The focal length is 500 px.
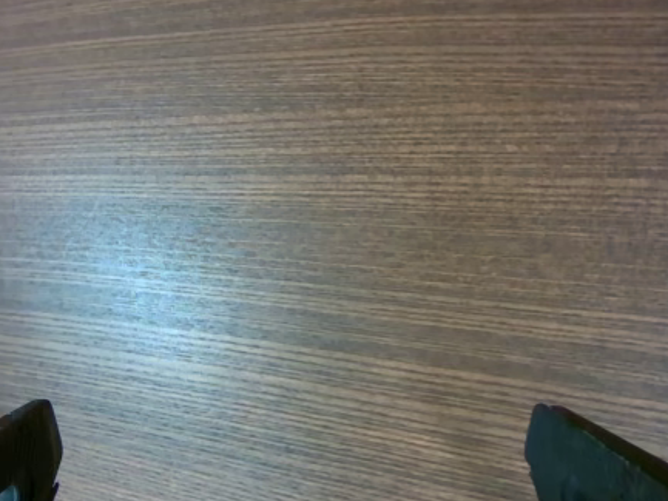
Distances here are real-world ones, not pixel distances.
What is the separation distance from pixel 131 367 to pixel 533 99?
18.7 cm

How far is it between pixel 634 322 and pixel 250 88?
165mm

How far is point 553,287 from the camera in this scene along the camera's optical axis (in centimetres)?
16.9

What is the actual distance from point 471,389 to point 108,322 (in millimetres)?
149

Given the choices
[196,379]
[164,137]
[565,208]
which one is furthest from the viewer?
[164,137]

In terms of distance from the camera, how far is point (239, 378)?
192 millimetres

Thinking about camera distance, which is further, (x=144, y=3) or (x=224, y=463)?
(x=144, y=3)

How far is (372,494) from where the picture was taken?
0.570 ft

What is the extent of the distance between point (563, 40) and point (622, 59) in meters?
0.020

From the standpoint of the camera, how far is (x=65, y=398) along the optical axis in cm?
21.0

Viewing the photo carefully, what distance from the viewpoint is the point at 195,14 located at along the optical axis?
0.222 metres

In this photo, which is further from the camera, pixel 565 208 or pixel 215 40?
pixel 215 40

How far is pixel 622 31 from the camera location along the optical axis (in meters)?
0.175

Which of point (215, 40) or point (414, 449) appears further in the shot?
point (215, 40)

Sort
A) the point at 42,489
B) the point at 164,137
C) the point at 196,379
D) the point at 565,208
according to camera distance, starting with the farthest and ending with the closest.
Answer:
1. the point at 164,137
2. the point at 196,379
3. the point at 565,208
4. the point at 42,489

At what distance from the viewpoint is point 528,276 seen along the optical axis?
17.1 centimetres

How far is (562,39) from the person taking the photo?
18.0cm

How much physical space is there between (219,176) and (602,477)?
17.0cm

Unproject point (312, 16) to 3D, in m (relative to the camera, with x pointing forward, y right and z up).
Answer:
(0.206, -0.009, 0.098)

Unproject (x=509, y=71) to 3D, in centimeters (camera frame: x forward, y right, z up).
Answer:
(18.3, 6.3, 6.4)

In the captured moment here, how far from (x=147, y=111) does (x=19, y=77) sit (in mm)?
85

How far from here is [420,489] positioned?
0.170m

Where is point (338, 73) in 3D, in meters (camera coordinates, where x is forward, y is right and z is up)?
(0.199, 0.002, 0.071)
